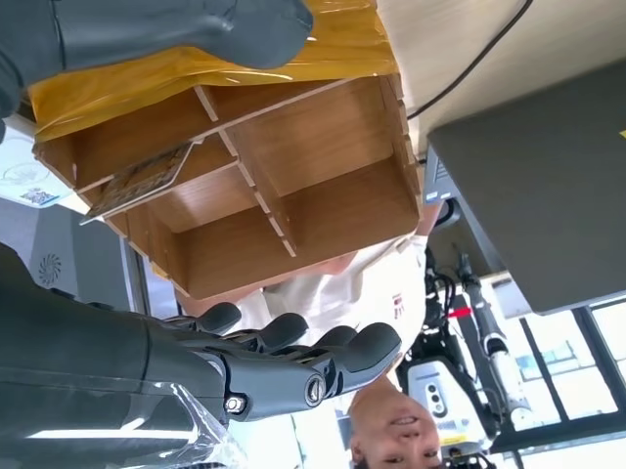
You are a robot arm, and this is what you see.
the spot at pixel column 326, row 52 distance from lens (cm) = 21.3
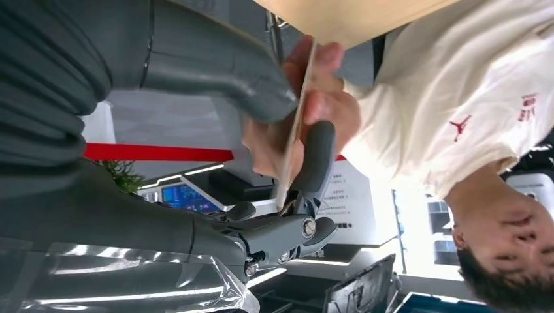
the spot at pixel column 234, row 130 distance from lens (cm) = 111.3
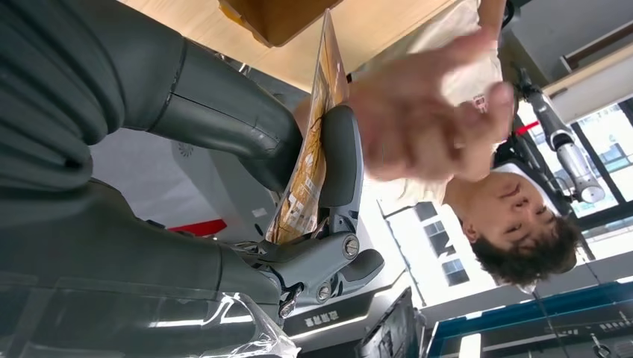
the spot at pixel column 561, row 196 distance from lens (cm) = 158.9
